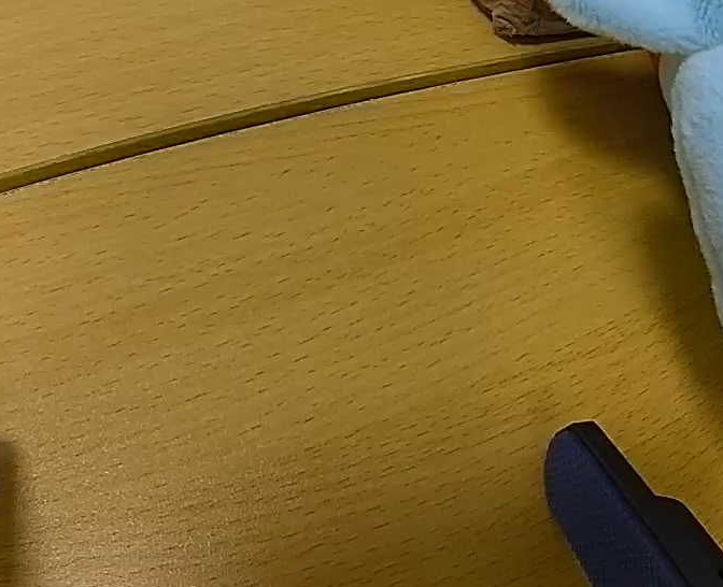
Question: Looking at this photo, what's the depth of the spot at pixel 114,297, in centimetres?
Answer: 12.8 centimetres

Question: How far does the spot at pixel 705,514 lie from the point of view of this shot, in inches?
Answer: 4.7 inches

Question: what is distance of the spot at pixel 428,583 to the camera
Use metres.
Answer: 0.108 metres

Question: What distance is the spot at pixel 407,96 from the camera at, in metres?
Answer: 0.167 metres

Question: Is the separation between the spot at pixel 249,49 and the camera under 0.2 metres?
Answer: Yep

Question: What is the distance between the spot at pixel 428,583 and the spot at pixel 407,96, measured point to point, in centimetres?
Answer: 11.8 centimetres

